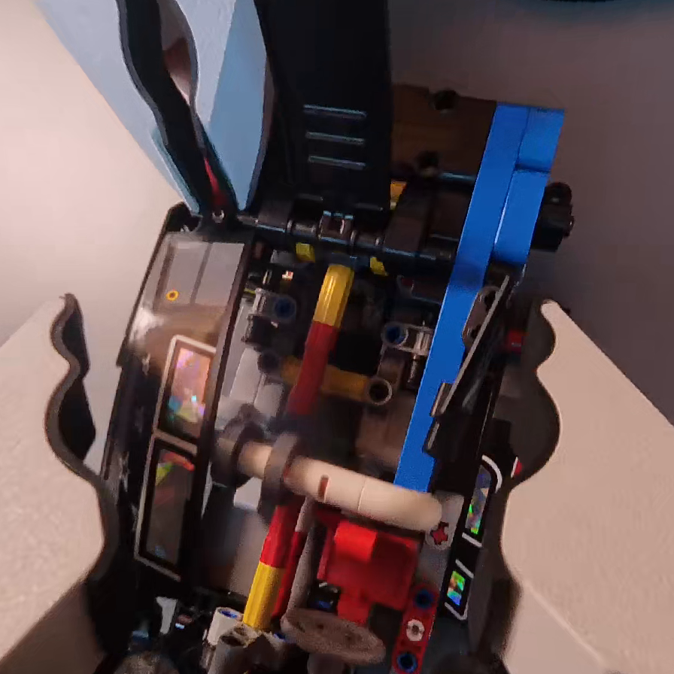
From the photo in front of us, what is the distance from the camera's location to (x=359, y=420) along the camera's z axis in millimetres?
154

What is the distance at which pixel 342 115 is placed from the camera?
12.1 centimetres

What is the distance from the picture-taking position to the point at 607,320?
18.2 centimetres

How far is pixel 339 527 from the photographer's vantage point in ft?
0.45

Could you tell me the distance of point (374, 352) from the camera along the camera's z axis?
158mm

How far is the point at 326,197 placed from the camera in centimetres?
14.4

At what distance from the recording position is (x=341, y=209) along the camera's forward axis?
0.479 feet

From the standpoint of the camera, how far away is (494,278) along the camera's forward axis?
0.14 m
